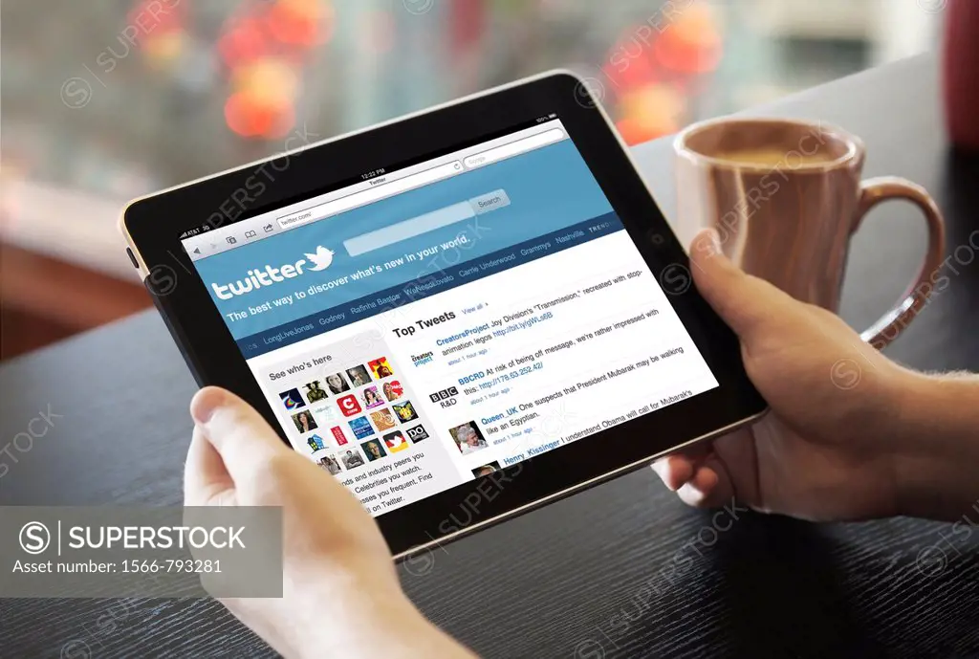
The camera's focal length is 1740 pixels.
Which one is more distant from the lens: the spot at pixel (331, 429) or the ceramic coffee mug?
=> the ceramic coffee mug
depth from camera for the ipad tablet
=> 70.6 cm
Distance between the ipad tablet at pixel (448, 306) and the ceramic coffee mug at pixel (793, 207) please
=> 17.9 cm
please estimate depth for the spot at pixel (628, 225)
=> 73.9 cm
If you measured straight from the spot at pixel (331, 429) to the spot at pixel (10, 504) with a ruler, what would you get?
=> 17.6 cm
